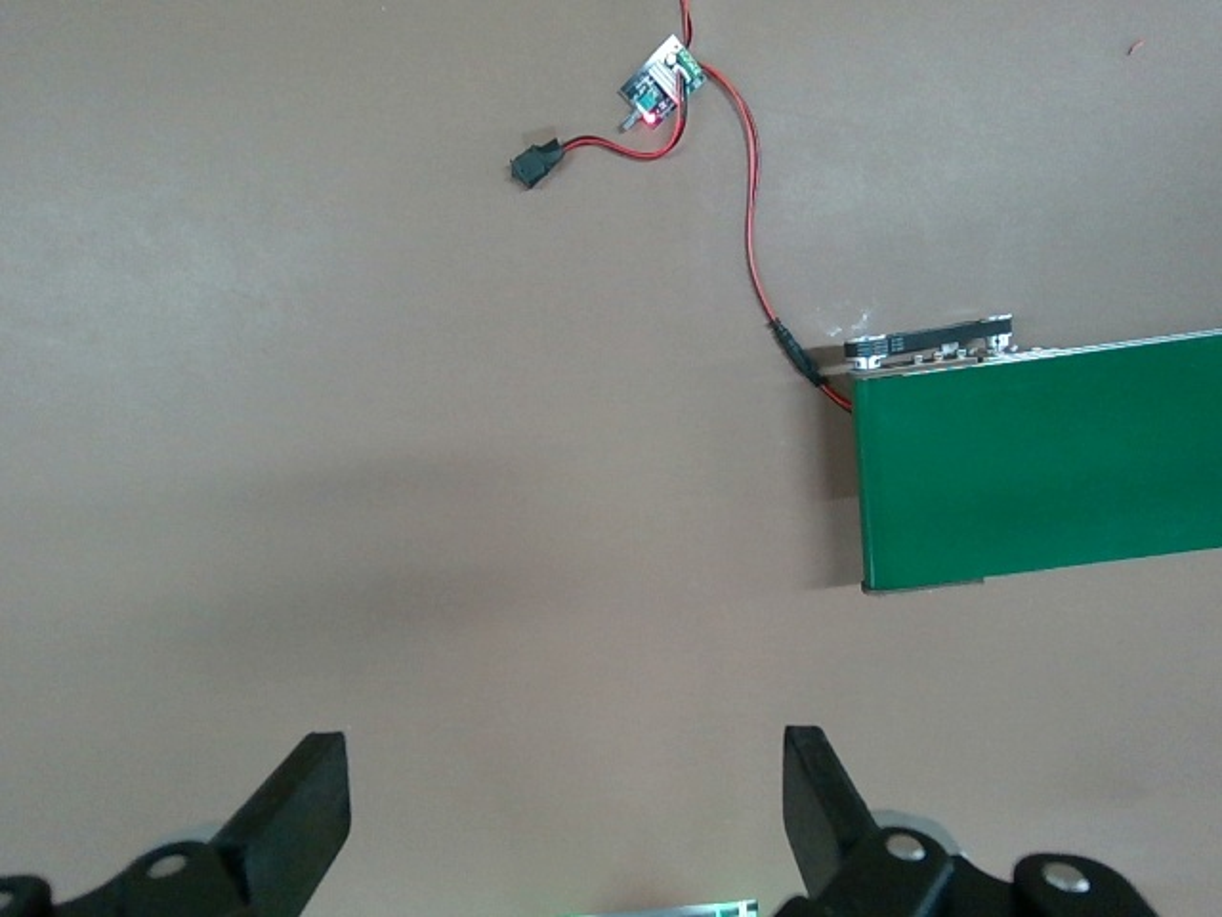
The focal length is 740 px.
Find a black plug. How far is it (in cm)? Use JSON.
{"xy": [537, 161], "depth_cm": 50.9}
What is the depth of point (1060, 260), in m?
0.533
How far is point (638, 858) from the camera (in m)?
0.643
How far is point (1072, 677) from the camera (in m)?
0.604
